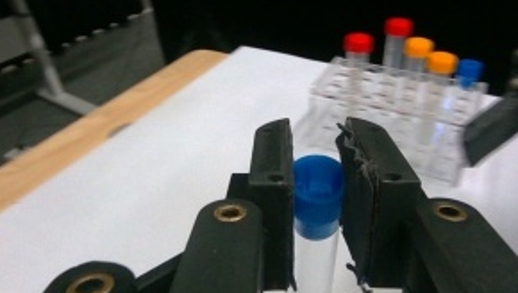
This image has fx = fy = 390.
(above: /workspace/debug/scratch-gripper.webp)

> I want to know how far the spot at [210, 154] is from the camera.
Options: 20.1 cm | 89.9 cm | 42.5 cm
42.5 cm
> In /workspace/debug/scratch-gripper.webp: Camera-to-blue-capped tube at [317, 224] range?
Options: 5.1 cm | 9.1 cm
9.1 cm
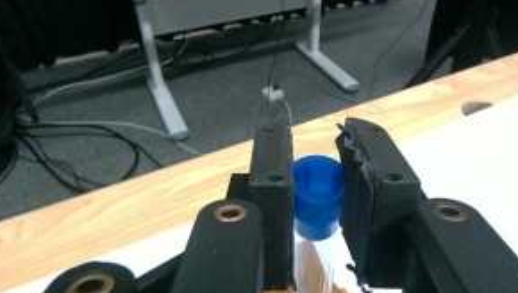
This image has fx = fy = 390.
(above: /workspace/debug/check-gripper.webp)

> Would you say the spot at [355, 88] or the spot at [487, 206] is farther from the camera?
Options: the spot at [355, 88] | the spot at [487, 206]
the spot at [355, 88]
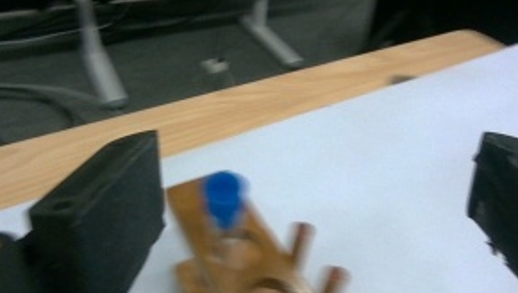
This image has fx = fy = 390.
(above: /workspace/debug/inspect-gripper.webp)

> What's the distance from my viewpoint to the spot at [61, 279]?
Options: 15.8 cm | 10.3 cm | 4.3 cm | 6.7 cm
6.7 cm
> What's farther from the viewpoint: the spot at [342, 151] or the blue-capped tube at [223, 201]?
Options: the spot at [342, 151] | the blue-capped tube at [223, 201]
the spot at [342, 151]
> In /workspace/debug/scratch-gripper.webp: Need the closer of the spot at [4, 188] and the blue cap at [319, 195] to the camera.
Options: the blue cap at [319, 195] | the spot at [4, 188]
the blue cap at [319, 195]
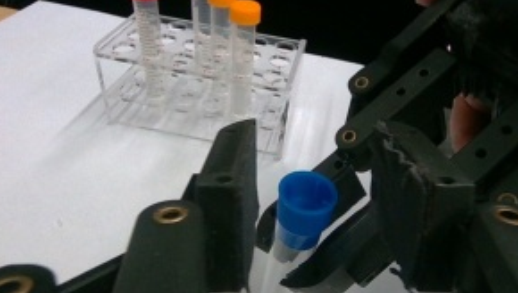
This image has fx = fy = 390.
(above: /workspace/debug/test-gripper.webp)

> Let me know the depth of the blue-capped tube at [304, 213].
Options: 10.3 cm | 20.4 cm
10.3 cm
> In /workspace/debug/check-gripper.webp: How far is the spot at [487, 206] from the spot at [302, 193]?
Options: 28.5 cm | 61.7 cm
28.5 cm
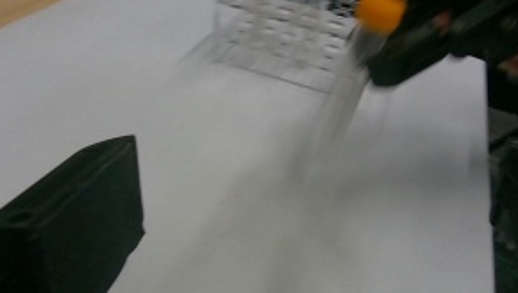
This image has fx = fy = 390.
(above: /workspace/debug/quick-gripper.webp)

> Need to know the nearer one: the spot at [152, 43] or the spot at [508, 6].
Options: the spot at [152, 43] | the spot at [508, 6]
the spot at [508, 6]
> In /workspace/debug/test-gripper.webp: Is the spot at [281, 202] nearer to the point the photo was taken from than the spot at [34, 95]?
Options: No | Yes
Yes
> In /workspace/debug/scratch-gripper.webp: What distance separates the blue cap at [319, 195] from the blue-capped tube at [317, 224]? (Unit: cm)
0.7 cm
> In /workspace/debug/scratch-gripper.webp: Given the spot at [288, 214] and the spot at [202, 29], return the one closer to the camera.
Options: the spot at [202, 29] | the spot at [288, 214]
the spot at [288, 214]
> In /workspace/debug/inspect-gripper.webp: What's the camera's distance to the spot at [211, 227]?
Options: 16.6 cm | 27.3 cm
16.6 cm
